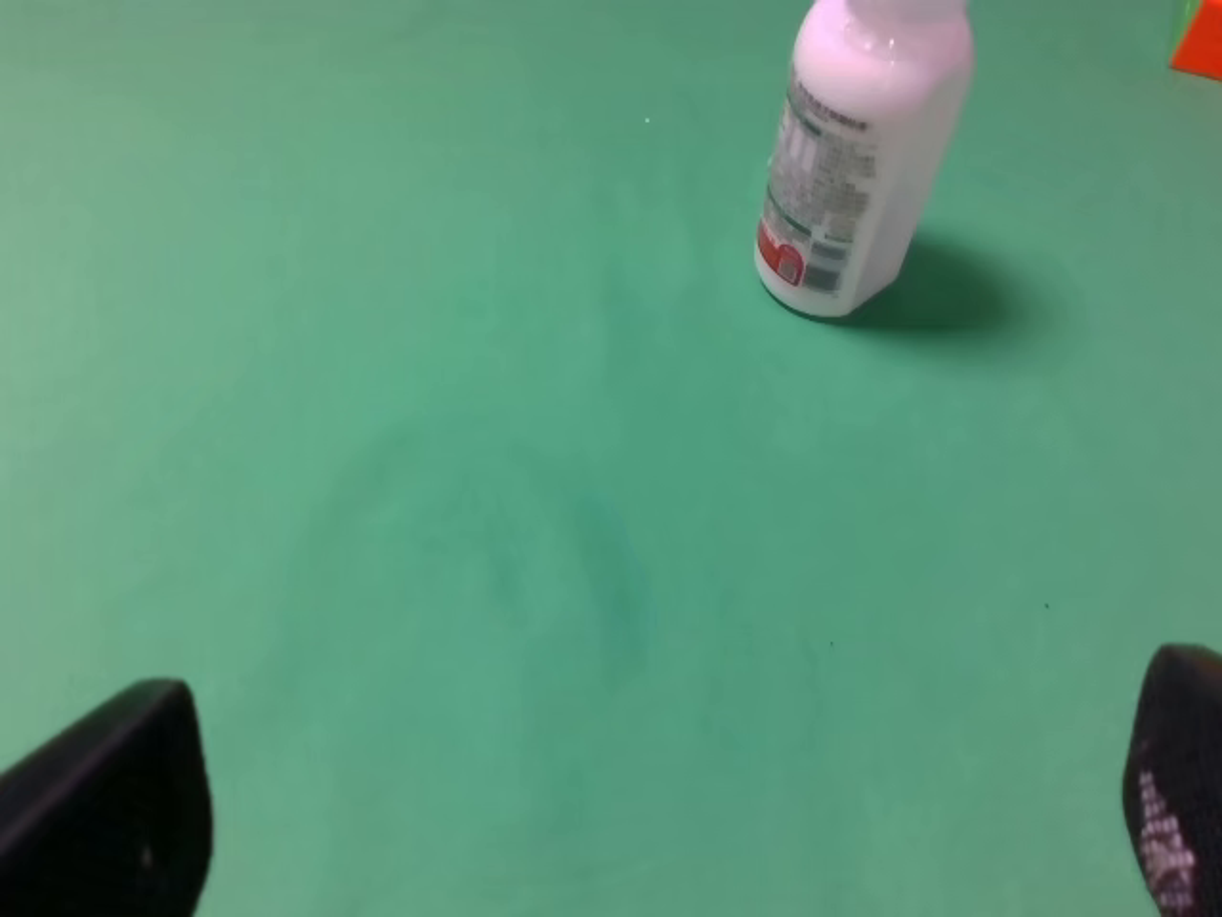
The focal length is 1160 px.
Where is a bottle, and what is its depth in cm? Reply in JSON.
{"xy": [860, 161], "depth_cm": 38.0}
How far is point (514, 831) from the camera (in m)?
0.343
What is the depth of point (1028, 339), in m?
0.452
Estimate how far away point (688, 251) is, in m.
0.468
